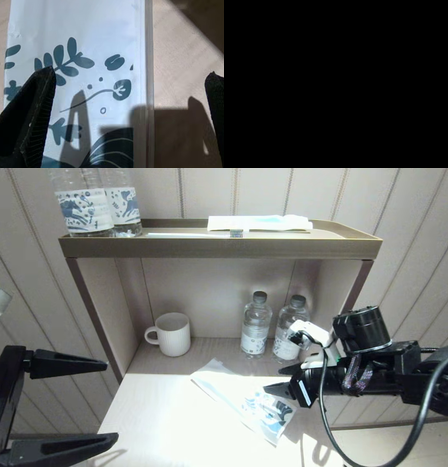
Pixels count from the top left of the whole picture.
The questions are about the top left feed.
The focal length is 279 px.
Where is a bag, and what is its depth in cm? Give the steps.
Location: (81, 16)
Endpoints: (4, 61), (152, 61)
Size in pixels = 152 - 4 = 148 px
Real size ≈ 10.9 cm
Distance = focal length * real size / size in pixels = 279 * 10.9 / 148 = 20.5 cm
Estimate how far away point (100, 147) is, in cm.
18.5
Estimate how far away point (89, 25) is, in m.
0.205
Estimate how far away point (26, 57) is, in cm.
20.6
